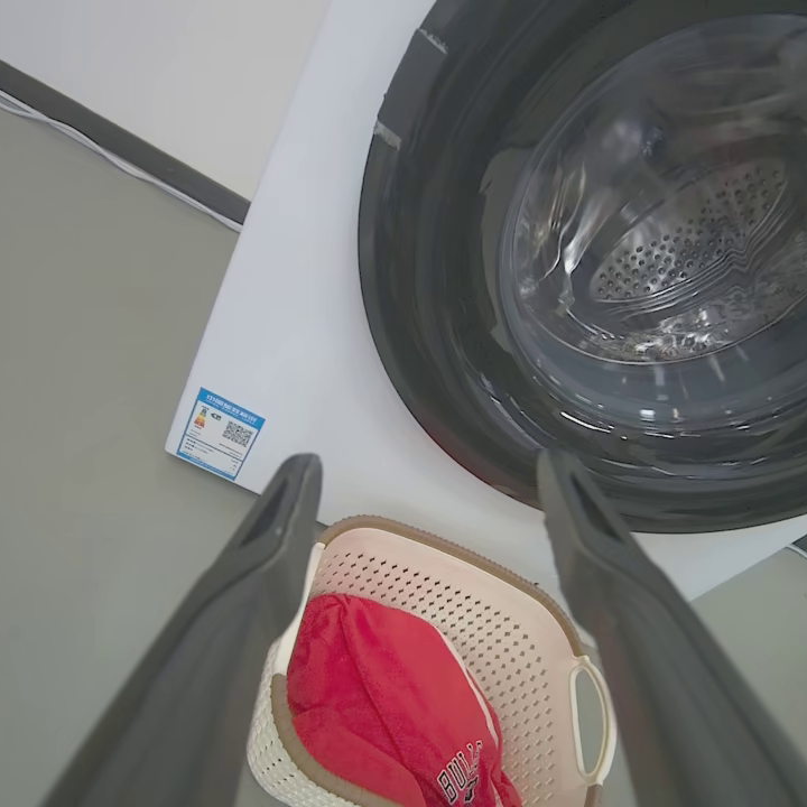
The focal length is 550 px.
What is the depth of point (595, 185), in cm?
40.9
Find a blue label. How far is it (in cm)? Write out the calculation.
Pixel: (219, 417)
Endpoints: (187, 420), (250, 451)
Size in pixels = √((250 - 187)² + (451 - 420)²) = 70 px
True size ≈ 7.2 cm
Depth = focal length · true size / size in pixels = 550 · 7.2 / 70 = 56.6 cm
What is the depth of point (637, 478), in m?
0.49
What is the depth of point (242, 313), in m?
0.48
